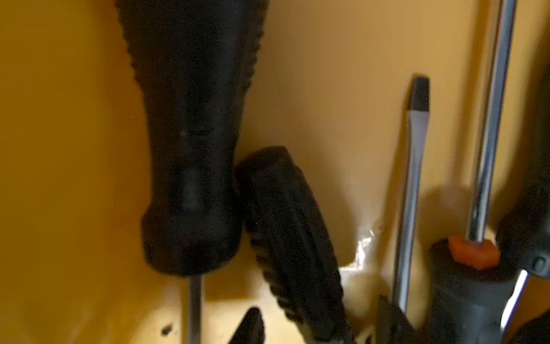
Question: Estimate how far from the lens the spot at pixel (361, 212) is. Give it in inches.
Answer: 4.1 inches

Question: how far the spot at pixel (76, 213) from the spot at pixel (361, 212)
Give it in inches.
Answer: 3.0 inches

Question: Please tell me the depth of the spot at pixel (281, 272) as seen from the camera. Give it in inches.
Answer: 3.6 inches

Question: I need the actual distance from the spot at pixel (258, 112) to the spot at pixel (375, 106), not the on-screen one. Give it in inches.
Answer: 1.3 inches

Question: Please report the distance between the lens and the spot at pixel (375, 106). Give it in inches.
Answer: 3.7 inches

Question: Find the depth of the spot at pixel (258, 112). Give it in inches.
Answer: 3.6 inches

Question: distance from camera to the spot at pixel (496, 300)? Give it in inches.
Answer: 3.7 inches

